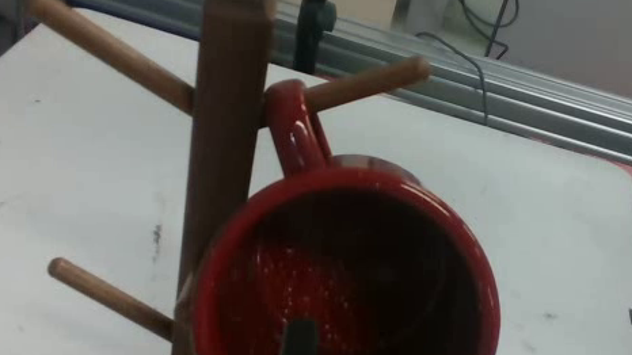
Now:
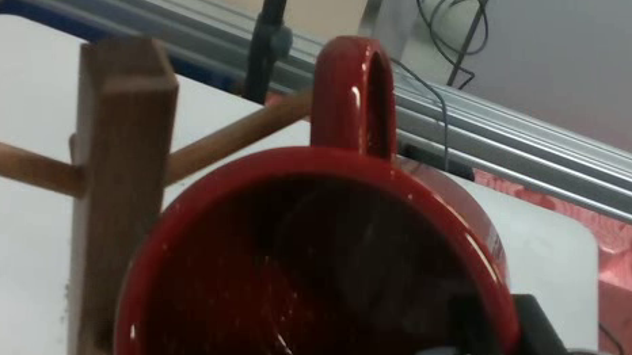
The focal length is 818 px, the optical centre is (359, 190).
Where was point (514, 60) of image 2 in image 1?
[546, 31]
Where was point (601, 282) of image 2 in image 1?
out of view
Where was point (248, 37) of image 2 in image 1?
[293, 19]
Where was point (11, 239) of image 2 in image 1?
[101, 196]
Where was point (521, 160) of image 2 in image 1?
[558, 121]
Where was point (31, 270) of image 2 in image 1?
[122, 222]
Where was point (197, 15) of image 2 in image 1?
hidden
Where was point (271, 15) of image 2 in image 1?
out of view
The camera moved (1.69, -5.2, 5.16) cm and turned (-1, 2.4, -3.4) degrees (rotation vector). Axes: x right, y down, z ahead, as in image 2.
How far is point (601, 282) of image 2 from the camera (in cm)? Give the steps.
In image 1: out of view, so can't triangulate
Depth by eye ≈ 108.7 cm
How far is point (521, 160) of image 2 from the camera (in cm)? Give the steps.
In image 1: (558, 121)
Lens distortion: small
Corrected for the turn = (558, 121) rotated by (1, -2.4, 3.4) degrees = (526, 118)
Shift in y = 118 − 160 = -42 px
Pixels from centre = 118 − 190 = -72 px
Depth = (focal length × move down − pixels from centre × move ahead) / shift = (818 × (-5.2) − (-72) × 5.16) / (-42) = (-4253.6 − (-371.52)) / (-42) = -3882.08 / (-42) = 92.4 cm
